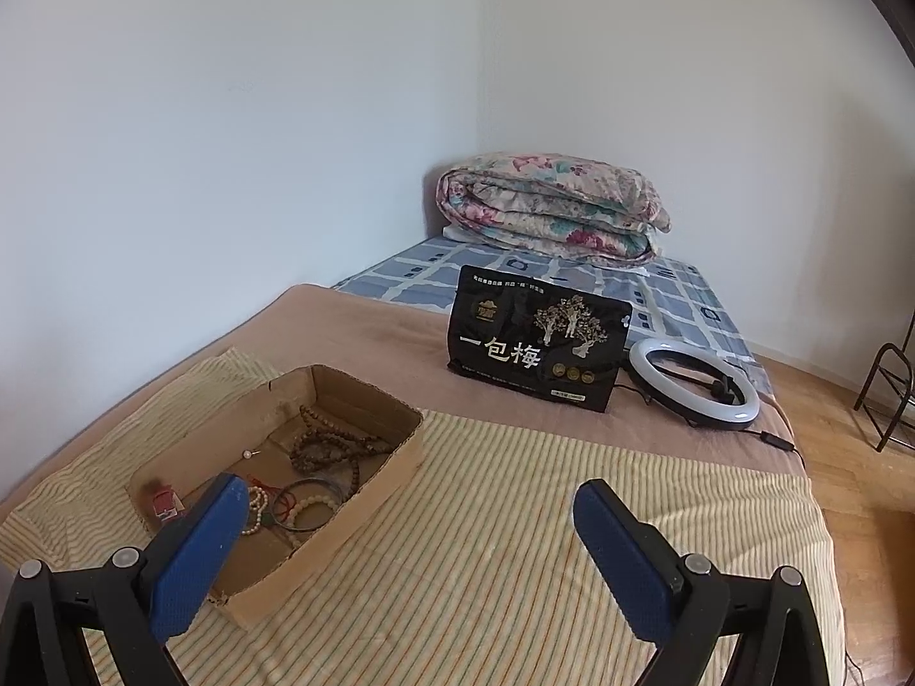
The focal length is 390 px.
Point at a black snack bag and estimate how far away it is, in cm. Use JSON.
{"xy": [533, 337], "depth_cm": 49.8}
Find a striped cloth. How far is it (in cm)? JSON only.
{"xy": [466, 619], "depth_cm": 25.7}
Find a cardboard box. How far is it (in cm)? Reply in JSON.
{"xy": [235, 432], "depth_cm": 39.1}
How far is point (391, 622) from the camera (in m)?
0.256
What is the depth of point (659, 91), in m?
1.041
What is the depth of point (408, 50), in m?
0.882
